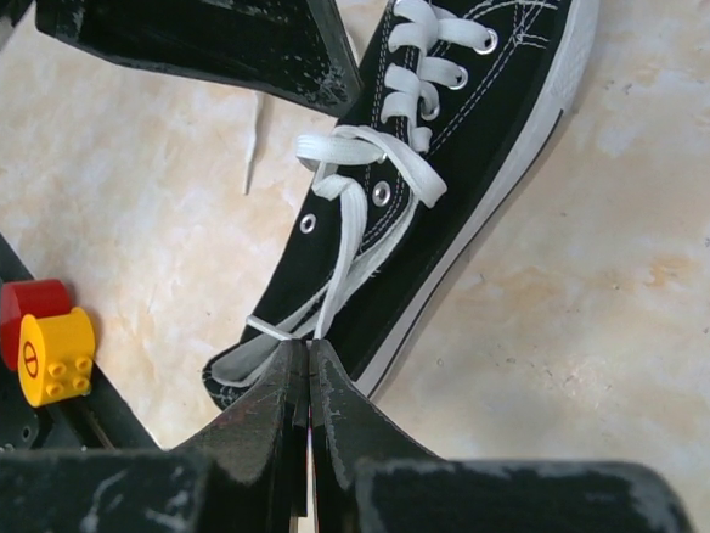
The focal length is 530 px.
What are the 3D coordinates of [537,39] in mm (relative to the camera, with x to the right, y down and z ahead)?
(68, -85, 202)

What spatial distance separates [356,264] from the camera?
207mm

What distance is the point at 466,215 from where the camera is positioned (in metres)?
0.20

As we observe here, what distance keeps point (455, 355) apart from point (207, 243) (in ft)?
0.52

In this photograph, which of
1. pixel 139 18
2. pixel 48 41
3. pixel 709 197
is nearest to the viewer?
pixel 139 18

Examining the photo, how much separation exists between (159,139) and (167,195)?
4.4cm

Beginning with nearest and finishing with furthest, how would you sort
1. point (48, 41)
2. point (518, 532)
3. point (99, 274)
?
point (518, 532)
point (99, 274)
point (48, 41)

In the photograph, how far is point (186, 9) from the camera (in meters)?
0.13

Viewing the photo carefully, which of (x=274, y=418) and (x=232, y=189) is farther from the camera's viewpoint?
(x=232, y=189)

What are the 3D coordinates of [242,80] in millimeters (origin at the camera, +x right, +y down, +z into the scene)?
(-32, -52, 147)

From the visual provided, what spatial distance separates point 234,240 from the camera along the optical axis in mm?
293

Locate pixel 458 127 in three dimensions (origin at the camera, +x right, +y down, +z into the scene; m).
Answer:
(0.041, -0.055, 0.213)

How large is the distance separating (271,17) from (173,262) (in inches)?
8.25

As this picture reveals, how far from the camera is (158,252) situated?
0.32 meters

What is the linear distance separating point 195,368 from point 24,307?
0.13 metres

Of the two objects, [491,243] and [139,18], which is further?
[491,243]

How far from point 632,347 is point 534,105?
95 mm

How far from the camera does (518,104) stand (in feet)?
0.67

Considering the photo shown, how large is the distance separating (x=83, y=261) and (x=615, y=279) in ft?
1.07

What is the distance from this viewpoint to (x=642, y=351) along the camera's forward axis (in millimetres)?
189

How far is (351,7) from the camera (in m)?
0.29

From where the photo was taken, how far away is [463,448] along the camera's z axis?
8.27 inches

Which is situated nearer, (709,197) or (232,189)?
(709,197)
